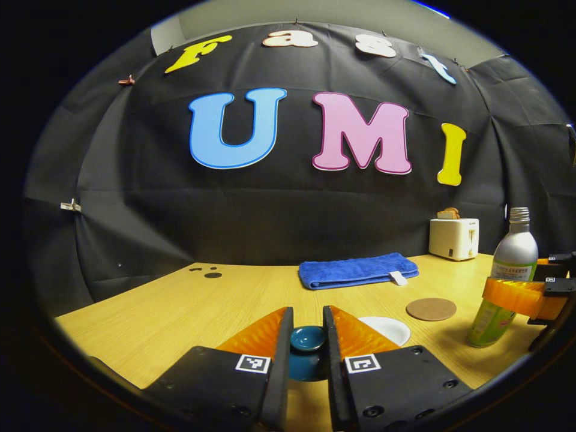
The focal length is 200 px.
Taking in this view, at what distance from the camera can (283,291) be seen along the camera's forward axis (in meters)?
0.432

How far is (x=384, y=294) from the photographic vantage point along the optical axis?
357 millimetres

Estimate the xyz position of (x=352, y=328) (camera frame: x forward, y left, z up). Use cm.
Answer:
(9.5, -3.8, -7.9)

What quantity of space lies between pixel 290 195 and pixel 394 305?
0.458 metres

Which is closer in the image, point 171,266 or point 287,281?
point 287,281

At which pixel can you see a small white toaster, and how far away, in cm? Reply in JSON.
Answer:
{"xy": [453, 238], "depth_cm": 48.7}

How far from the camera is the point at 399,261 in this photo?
508 mm

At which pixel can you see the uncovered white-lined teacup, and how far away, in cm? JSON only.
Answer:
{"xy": [388, 329], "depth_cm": 16.9}

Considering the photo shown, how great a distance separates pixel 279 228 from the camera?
633mm

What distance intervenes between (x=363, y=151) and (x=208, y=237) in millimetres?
627

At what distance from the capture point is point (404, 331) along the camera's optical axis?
146mm

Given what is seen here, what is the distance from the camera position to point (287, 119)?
54.7 centimetres

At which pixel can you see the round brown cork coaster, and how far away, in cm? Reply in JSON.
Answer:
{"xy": [431, 309], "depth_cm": 22.8}

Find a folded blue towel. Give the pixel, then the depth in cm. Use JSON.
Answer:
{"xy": [357, 270], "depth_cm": 49.6}

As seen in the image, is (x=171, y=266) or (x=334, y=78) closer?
(x=334, y=78)

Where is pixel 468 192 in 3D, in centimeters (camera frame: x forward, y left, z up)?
(57.7, -80.8, 12.9)

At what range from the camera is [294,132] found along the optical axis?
0.558 m

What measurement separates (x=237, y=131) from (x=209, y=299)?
0.545 metres

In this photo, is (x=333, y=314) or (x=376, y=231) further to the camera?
(x=376, y=231)

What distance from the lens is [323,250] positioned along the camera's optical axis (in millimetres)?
649

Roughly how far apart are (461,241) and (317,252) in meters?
0.526

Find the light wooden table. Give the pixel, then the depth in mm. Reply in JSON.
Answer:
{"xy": [176, 312], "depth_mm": 281}
